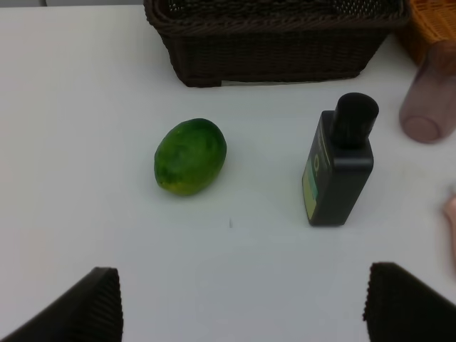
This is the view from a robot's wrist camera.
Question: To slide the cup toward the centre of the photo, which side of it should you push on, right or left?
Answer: right

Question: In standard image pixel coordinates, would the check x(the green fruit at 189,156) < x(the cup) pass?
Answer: yes

